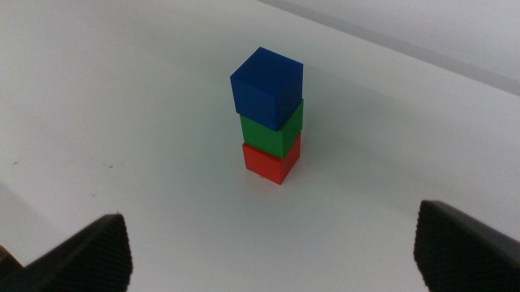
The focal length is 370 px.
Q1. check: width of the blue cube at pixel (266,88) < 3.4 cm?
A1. No.

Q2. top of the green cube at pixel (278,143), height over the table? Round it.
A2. Roughly 9 cm.

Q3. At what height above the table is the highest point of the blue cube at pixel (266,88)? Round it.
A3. Roughly 15 cm.

